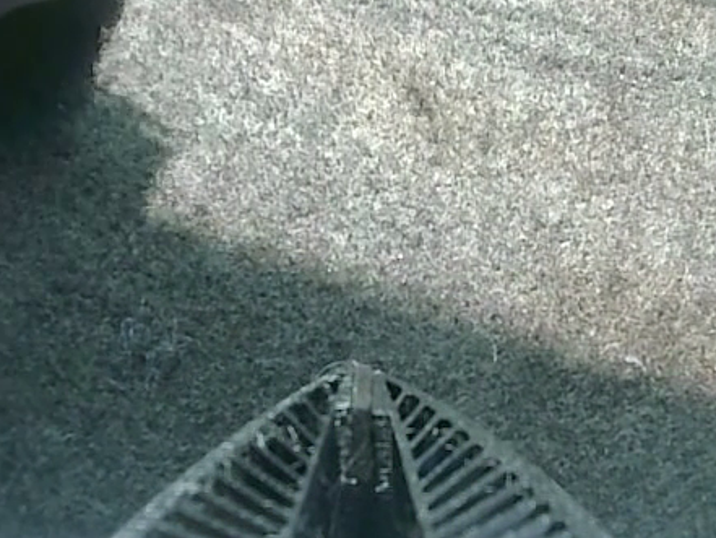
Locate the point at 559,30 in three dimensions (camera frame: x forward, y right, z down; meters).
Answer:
(0.156, 0.043, -0.051)

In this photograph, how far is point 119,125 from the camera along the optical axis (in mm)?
152

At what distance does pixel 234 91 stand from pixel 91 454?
0.076m

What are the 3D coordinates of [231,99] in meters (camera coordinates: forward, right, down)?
(0.153, -0.026, -0.035)

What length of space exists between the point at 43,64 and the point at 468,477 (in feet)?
0.393

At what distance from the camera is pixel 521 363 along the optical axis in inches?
5.59

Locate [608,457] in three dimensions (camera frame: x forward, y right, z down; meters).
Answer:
(0.139, 0.048, 0.036)

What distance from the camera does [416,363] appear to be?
0.466 ft

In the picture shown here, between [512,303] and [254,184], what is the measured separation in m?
0.057

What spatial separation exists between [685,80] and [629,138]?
1.9cm

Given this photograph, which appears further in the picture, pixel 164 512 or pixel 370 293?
pixel 370 293

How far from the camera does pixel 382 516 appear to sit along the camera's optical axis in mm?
128

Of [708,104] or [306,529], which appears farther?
[708,104]

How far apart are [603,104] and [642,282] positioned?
38 millimetres

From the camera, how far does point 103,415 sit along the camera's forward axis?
14.1 cm

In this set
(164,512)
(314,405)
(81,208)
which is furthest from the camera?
(81,208)

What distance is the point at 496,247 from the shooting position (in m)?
0.146

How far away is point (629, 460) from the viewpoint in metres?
0.139

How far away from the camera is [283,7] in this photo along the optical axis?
0.157 metres

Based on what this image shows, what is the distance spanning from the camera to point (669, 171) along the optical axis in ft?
0.491

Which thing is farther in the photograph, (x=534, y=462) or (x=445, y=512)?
(x=534, y=462)

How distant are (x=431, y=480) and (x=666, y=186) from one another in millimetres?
86

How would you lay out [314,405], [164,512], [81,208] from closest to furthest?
[164,512]
[314,405]
[81,208]
